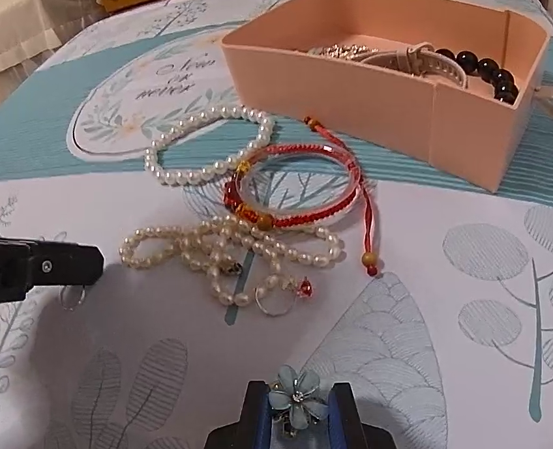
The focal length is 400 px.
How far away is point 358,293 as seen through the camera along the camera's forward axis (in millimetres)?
152

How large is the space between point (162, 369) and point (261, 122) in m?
0.150

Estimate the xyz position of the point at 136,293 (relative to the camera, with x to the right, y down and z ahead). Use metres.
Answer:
(-0.065, 0.030, 0.177)

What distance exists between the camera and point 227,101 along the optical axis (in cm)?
26.9

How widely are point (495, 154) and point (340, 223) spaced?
0.077 metres

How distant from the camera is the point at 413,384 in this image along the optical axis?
124mm

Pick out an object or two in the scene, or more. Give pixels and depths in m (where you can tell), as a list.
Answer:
- tangled pearl necklace (234, 253)
- ring (72, 296)
- round pearl bracelet (208, 145)
- red cord bracelet (299, 184)
- pink open box (371, 106): 0.190 m
- pale blue flower brooch (296, 397): 0.118 m

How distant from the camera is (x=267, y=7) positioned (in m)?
0.397

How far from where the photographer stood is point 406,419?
0.116 metres

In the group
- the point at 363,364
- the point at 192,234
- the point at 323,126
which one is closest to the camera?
the point at 363,364

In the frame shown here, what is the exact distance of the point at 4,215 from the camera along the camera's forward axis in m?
0.259

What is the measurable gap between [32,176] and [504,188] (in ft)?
1.069

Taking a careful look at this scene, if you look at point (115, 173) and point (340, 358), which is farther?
point (115, 173)

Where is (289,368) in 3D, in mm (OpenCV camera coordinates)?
(4, 49, 130)

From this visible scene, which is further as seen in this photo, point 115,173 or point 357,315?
point 115,173

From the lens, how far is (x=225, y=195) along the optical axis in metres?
0.192

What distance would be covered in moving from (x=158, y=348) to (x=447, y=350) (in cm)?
11.4

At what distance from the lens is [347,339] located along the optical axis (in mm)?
140
